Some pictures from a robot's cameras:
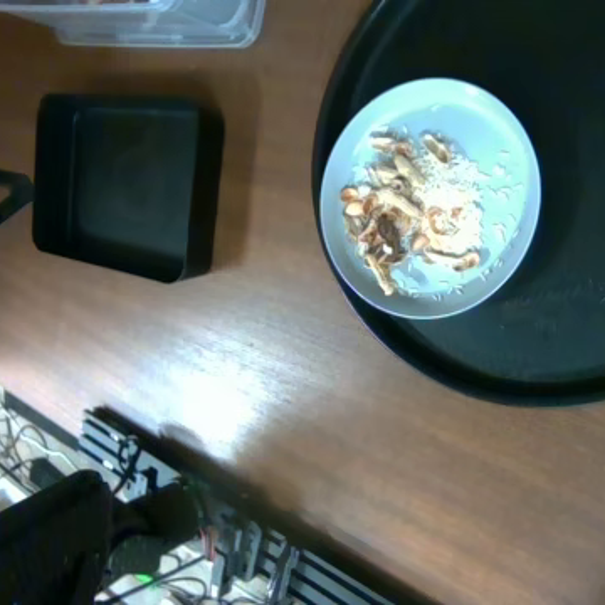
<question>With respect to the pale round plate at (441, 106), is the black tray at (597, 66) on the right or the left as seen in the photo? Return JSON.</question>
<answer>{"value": "right"}</answer>
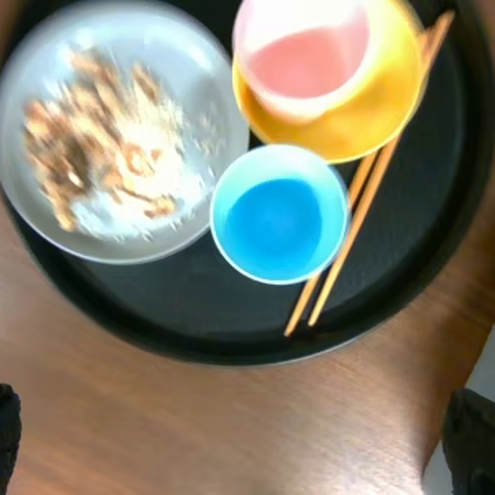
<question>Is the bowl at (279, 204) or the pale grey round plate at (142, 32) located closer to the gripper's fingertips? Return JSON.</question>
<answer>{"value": "bowl"}</answer>
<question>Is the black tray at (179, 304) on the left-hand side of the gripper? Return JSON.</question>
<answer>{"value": true}</answer>
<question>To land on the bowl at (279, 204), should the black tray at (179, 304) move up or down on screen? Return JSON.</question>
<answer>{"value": "up"}</answer>
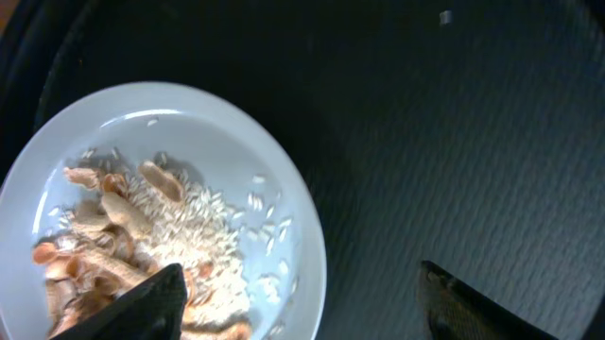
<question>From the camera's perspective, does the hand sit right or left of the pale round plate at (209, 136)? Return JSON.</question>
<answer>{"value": "right"}</answer>
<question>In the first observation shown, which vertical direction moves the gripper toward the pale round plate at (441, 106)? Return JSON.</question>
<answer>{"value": "up"}</answer>
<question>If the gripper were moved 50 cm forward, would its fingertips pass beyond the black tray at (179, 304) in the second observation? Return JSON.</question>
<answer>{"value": true}</answer>
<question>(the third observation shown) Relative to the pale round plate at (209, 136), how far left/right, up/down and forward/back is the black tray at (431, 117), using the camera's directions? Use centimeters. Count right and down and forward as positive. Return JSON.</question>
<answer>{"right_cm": 11.6, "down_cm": -0.9, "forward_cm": -0.8}</answer>
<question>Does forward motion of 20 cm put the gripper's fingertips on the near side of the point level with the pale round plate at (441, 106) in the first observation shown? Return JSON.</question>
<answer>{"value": true}</answer>
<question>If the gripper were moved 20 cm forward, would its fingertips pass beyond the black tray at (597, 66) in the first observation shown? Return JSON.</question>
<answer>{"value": false}</answer>
